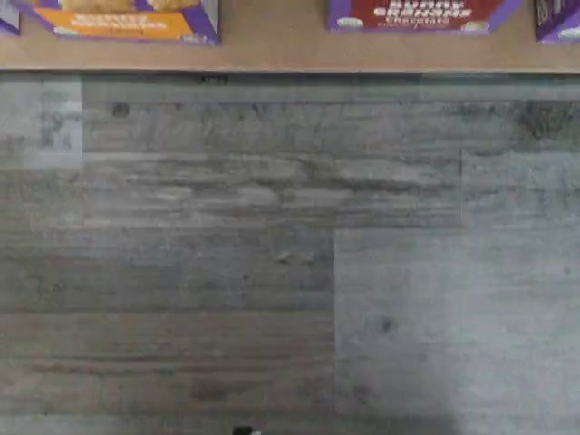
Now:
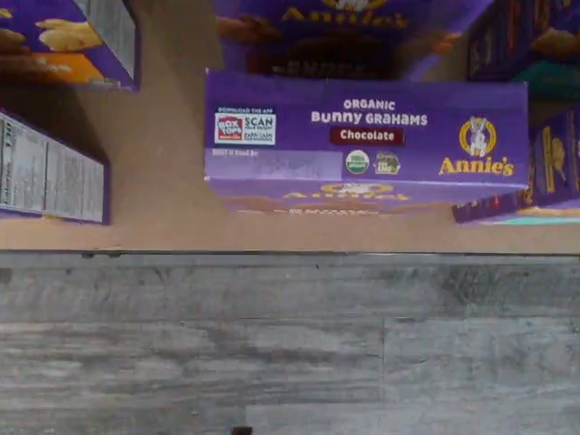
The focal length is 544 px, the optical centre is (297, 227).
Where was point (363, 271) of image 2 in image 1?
[443, 108]
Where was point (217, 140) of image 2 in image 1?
out of view
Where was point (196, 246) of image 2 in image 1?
[297, 66]
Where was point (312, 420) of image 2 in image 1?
[394, 242]
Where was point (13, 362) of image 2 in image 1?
[133, 187]
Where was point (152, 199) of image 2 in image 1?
[258, 24]
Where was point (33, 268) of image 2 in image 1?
[148, 104]
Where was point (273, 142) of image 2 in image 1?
out of view
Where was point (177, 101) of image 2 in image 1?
out of view
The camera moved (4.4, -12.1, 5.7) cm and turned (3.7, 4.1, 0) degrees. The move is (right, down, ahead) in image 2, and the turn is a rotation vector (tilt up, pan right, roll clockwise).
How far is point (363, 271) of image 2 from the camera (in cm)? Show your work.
In image 1: (443, 108)
Lens distortion: small
With the camera's turn undone = (443, 108) rotated by (-3.7, -4.1, 0) degrees = (401, 146)
Parallax in y = 146 - 271 = -125 px
Pixels from centre = 146 - 227 = -81 px
Depth = (focal length * move down - pixels from centre * move ahead) / parallax = (544 * (-12.1) - (-81) * 5.7) / (-125) = (-6582.4 - (-461.7)) / (-125) = -6120.7 / (-125) = 49.0 cm
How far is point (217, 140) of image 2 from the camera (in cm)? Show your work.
In image 1: out of view, so can't triangulate
Depth ~ 22.3 cm
